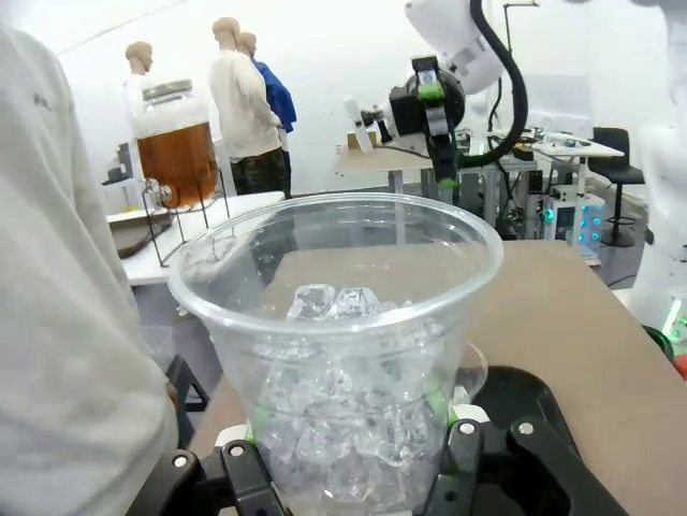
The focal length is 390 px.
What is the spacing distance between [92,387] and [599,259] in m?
2.892

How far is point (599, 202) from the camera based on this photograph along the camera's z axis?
2290 mm

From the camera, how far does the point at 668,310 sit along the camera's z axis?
1.824 feet

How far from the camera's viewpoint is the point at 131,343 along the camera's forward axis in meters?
0.421

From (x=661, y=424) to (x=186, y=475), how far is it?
0.458 meters

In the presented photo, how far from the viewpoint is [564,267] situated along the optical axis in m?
0.643

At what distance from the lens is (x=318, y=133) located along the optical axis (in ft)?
12.103

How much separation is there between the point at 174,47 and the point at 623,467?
433.9cm

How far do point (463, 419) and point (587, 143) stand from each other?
281.0cm

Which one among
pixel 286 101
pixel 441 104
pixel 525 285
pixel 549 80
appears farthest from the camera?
pixel 286 101

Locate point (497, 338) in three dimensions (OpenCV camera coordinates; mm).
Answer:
(193, 78, 487)

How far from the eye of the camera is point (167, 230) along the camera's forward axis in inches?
40.09

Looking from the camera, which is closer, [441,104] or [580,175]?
[441,104]

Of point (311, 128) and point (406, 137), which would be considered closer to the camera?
point (406, 137)

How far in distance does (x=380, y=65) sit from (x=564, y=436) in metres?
3.744

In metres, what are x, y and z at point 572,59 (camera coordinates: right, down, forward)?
(2.424, -2.410, 3.294)

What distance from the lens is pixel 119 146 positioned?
3457 millimetres

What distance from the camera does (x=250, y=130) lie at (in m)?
1.967

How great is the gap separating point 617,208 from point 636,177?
450mm

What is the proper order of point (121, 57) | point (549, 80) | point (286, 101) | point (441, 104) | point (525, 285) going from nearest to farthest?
1. point (441, 104)
2. point (525, 285)
3. point (549, 80)
4. point (286, 101)
5. point (121, 57)

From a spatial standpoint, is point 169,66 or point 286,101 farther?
point 169,66

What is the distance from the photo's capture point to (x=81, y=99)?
128.15 inches

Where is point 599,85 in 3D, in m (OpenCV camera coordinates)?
(2.750, -2.151, 3.309)
